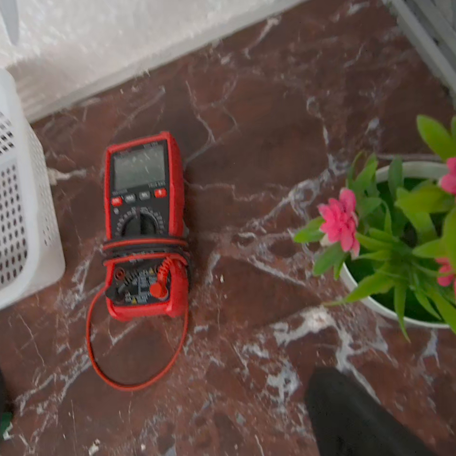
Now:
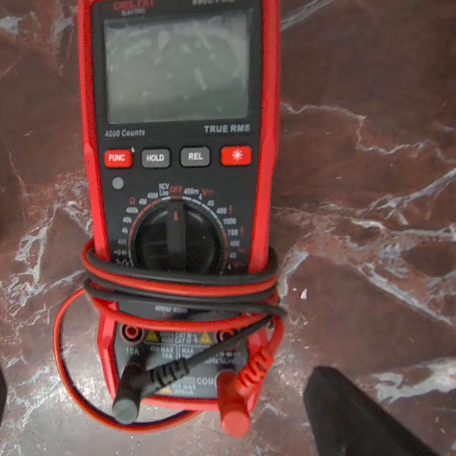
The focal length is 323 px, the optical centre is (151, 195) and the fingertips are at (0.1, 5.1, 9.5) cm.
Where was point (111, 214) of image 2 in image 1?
[113, 222]
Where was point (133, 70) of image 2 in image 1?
[123, 170]
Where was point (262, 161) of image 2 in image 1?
[170, 193]
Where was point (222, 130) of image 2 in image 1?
[155, 185]
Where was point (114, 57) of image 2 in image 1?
[117, 167]
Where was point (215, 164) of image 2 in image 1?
[152, 197]
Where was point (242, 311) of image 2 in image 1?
[163, 250]
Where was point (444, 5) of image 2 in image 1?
[257, 138]
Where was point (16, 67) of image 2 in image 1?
[83, 189]
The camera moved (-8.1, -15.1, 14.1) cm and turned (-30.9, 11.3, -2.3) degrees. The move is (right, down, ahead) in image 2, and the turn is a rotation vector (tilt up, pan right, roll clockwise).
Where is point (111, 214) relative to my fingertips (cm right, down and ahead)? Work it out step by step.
Match in image 1: (113, 222)
Lens distortion: small
Without the rotation = (113, 222) rotated by (30.9, -11.3, 2.3) degrees = (39, 29)
Shift in y = 29 − 214 = -185 px
Pixels from centre = 29 − 195 = -166 px
Depth = (focal length × move down − pixels from centre × move ahead) ÷ shift = (323 × (-15.1) − (-166) × 14.1) ÷ (-185) = (-4877.3 − (-2340.6)) ÷ (-185) = -2536.7 ÷ (-185) = 13.7 cm
Right of the camera = (x − centre x) × depth ÷ focal length = (111 − 151) × 13.7 ÷ 323 = -1.7 cm
Down from the camera = (y − centre y) × depth ÷ focal length = (214 − 195) × 13.7 ÷ 323 = 0.8 cm
Offset = (right, down, depth) − fingertips = (-1.7, 0.8, 13.7) − (0.1, 5.1, 9.5) = (-1.8, -4.3, 4.2) cm
Between the fingers? no
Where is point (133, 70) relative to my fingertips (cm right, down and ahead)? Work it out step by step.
Match in image 1: (123, 170)
Lens distortion: small
Without the rotation = (123, 170) rotated by (30.9, -11.3, 2.3) degrees = (46, -44)
Shift in y = -44 − 70 = -114 px
Pixels from centre = -44 − 195 = -239 px
Depth = (focal length × move down − pixels from centre × move ahead) ÷ shift = (323 × (-15.1) − (-239) × 14.1) ÷ (-114) = (-4877.3 − (-3369.9)) ÷ (-114) = -1507.4 ÷ (-114) = 13.2 cm
Right of the camera ≈ -0.8 cm
Down from the camera ≈ -4.8 cm
Offset = (right, down, depth) − fingertips = (-0.8, -4.8, 13.2) − (0.1, 5.1, 9.5) = (-0.9, -9.9, 3.7) cm
Between the fingers? no
